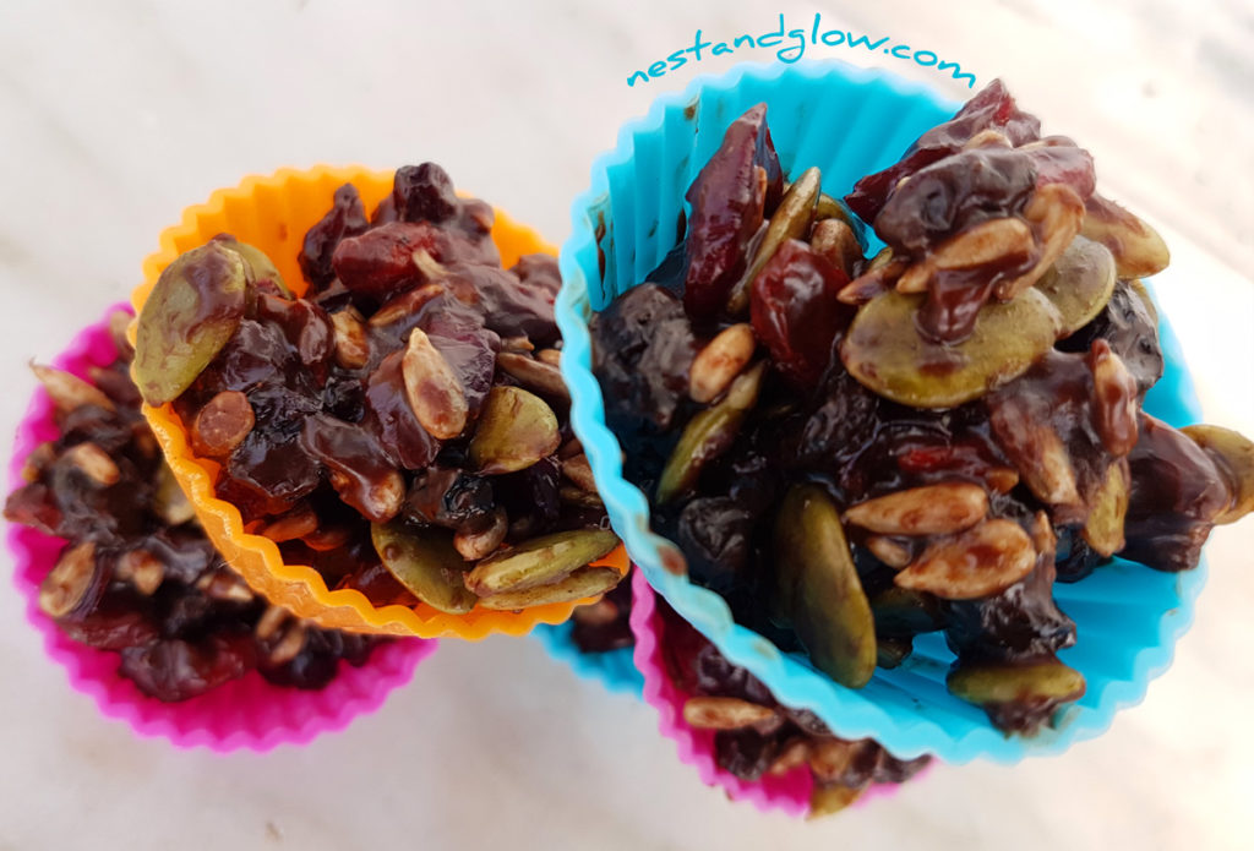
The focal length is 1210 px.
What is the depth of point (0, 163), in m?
0.14
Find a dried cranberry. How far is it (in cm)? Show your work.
Pixel: (729, 209)
Opposite edges: (696, 315), (762, 104)
Size in the image = √((762 - 696)² + (315 - 104)²) = 221 px
True size ≈ 1.4 cm
Distance from the camera = focal length · true size / size in the image = 1210 · 1.4 / 221 = 7.7 cm
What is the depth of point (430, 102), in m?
0.15
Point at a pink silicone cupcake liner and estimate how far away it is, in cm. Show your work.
Pixel: (225, 702)
Opposite edges: (11, 469), (309, 740)
Size in the image = √((309 - 11)² + (740 - 469)²) = 403 px
True size ≈ 3.8 cm
Distance from the camera = focal length · true size / size in the image = 1210 · 3.8 / 403 = 11.4 cm
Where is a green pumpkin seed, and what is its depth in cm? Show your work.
Pixel: (943, 364)
Opposite edges: (843, 359), (1056, 336)
Size in the image = √((1056 - 843)² + (359 - 336)²) = 214 px
True size ≈ 1.3 cm
Distance from the camera = focal length · true size / size in the image = 1210 · 1.3 / 214 = 7.4 cm
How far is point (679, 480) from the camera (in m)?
0.07
